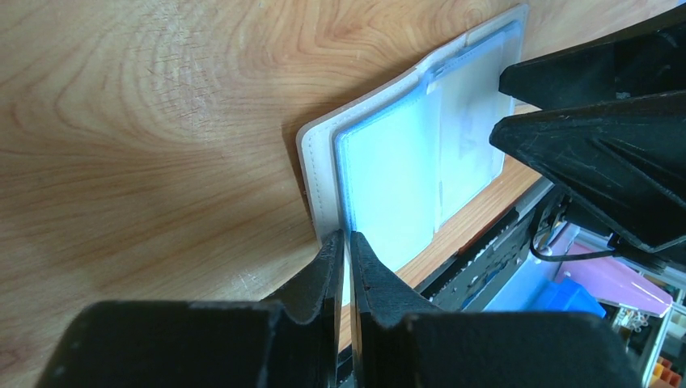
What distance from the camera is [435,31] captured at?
0.475ft

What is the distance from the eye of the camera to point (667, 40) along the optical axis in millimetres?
144

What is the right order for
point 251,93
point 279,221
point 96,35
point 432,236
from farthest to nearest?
1. point 432,236
2. point 279,221
3. point 251,93
4. point 96,35

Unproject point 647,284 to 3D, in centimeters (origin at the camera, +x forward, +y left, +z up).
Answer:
(70.1, -60.5, -17.8)

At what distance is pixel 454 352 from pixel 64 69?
0.283 feet

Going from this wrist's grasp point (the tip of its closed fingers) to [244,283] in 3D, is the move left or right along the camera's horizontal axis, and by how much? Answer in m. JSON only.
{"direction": "left", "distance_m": 0.037}

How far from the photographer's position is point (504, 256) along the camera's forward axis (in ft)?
1.254

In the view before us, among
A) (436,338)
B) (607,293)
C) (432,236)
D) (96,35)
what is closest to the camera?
(436,338)

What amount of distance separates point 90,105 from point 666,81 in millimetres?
215

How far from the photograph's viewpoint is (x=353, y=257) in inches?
4.86

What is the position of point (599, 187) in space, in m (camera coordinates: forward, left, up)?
(0.147, -0.106, 0.004)

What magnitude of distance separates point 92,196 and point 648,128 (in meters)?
0.171

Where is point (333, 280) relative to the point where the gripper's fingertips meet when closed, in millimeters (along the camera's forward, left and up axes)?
(-55, 3, -5)

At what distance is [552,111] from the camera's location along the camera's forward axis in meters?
0.139

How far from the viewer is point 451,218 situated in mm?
238

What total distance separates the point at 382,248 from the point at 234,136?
0.095m

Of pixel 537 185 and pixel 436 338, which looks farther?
pixel 537 185

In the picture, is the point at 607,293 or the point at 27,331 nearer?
the point at 27,331

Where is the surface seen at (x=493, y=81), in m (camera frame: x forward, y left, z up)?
(0.184, -0.076, 0.062)

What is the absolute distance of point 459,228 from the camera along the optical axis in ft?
0.842

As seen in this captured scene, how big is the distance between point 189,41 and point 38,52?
0.029 metres

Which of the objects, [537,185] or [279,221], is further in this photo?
[537,185]

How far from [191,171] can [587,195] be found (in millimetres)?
155

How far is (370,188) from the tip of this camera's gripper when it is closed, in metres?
0.024

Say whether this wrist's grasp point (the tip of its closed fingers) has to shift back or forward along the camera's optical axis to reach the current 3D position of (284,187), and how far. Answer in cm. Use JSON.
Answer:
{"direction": "back", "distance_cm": 2.7}

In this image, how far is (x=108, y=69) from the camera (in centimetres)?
7.4

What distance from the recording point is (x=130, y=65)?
3.01 inches
